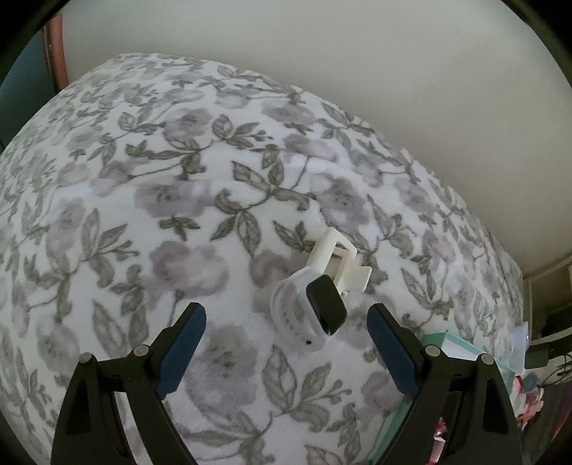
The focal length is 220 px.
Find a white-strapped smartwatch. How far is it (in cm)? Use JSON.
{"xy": [308, 310], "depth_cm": 12.8}
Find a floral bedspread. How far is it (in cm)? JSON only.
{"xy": [167, 183], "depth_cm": 18.8}
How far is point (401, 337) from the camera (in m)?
0.076
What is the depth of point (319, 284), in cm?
14.0
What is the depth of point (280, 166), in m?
0.224
